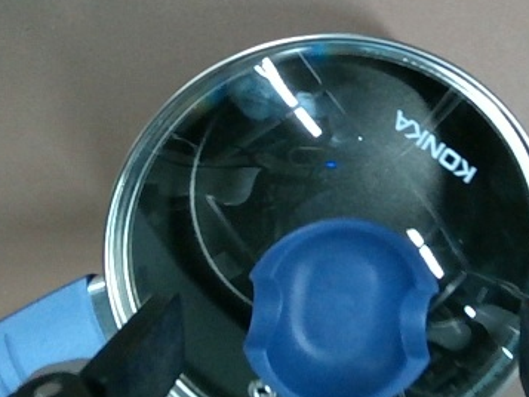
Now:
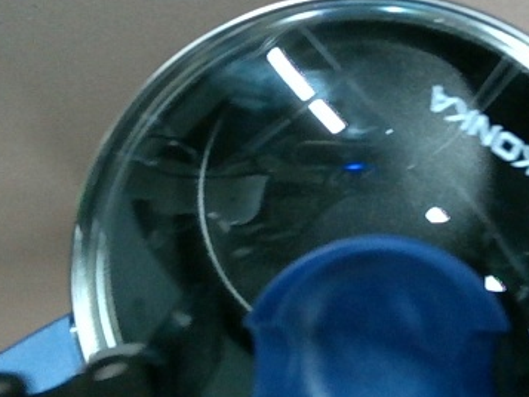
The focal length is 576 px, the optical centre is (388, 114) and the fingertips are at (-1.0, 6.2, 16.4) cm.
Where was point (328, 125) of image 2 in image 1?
[313, 132]
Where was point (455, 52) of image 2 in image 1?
[416, 81]
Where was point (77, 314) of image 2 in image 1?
[108, 271]
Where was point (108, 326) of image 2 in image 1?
[128, 282]
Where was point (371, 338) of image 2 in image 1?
[339, 293]
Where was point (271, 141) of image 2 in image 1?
[265, 142]
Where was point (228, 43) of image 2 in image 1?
[241, 66]
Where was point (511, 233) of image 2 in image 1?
[451, 226]
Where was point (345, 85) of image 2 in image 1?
[331, 105]
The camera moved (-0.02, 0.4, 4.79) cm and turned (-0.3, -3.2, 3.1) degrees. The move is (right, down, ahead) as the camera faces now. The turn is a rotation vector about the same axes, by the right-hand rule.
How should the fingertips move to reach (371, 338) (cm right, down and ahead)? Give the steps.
Same point in image 1: (339, 293)
Lens distortion: small
Without the rotation = (339, 293) rotated by (0.3, 3.2, -3.1) degrees = (381, 291)
Parallax in y = 291 - 338 = -47 px
Pixels from centre = 291 - 114 = 177 px
Depth = (focal length * move down - pixels from centre * move ahead) / parallax = (576 * 0.4 - 177 * 4.79) / (-47) = (230.4 - 847.83) / (-47) = -617.43 / (-47) = 13.1 cm
Right of the camera = (x - centre x) * depth / focal length = (371 - 388) * 13.1 / 576 = -0.4 cm
Down from the camera = (y - centre y) * depth / focal length = (338 - 114) * 13.1 / 576 = 5.1 cm
Offset = (right, down, depth) - fingertips = (-0.4, 5.1, 13.1) - (-1.0, 6.2, 16.4) = (0.6, -1.1, -3.3) cm
Between the fingers? maybe
